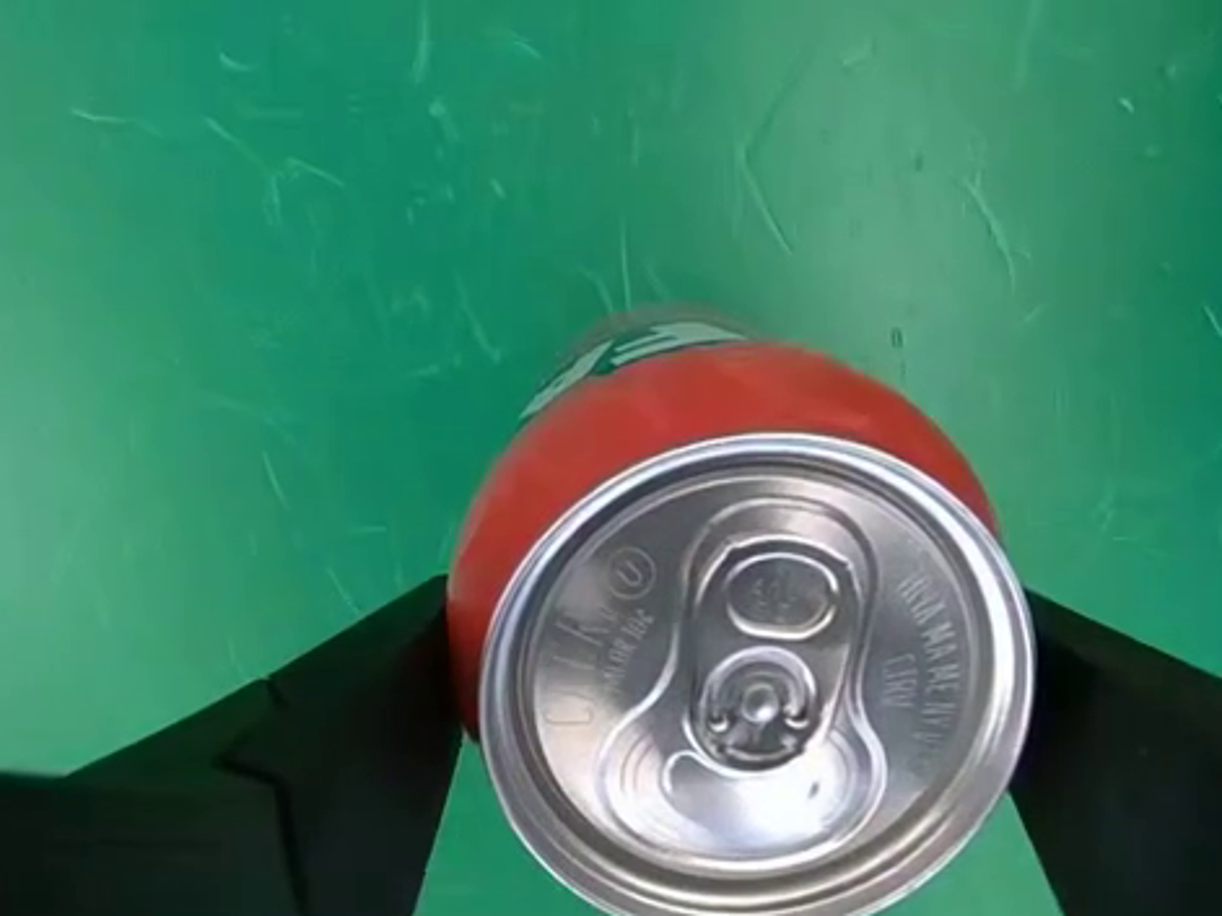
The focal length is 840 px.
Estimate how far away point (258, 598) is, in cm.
21.4
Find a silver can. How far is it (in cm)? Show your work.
Pixel: (758, 673)
Opposite edges: (481, 682), (1031, 682)
Apparent size = 1031 - 481 = 550 px
Physical size ≈ 5.2 cm
Depth = focal length × physical size / apparent size = 840 × 5.2 / 550 = 7.9 cm
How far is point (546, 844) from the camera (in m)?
0.08
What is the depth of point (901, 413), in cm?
7.7
